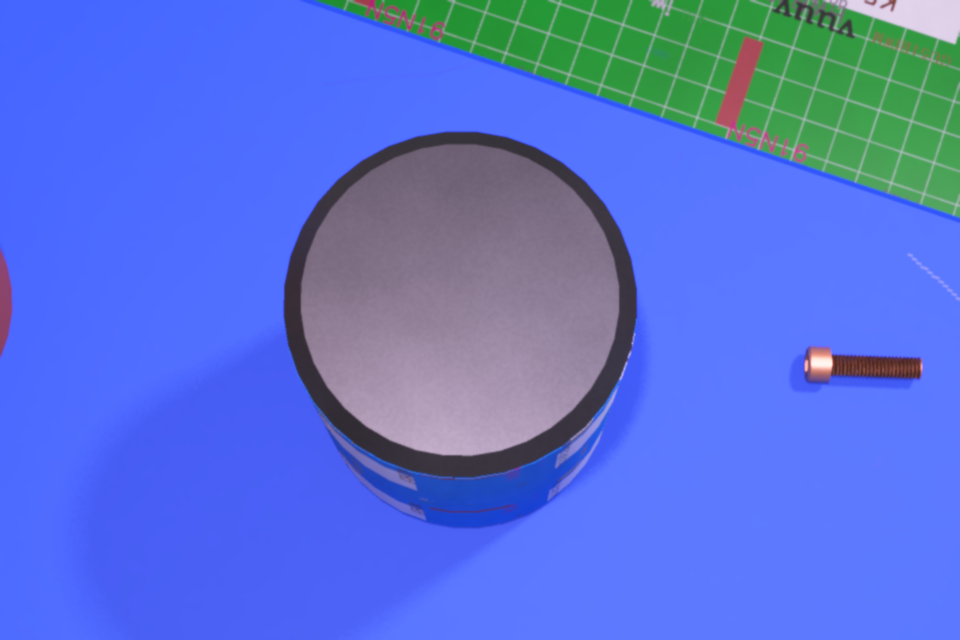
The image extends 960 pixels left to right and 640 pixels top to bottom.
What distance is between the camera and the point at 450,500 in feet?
1.539

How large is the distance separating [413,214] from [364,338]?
0.028m

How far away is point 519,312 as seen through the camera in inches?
16.97

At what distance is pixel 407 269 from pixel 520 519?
0.120m

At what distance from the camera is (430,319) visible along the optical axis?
431mm

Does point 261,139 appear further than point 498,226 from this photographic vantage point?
Yes

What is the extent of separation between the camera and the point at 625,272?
0.435 meters

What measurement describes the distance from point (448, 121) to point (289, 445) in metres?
0.096

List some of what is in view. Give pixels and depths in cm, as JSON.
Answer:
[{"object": "can", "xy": [461, 324], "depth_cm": 43.1}]

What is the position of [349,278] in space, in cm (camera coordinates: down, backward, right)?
(-0.9, -43.3, -2.7)

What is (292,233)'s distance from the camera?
54.8 cm

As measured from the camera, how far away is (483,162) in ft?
1.435

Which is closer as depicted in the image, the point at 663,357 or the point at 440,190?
the point at 440,190

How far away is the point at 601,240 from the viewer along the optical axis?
0.434m

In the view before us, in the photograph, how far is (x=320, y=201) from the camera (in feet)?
1.442

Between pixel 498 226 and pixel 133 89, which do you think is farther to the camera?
pixel 133 89

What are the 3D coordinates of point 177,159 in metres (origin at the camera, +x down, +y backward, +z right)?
(-0.042, -0.552, -0.080)
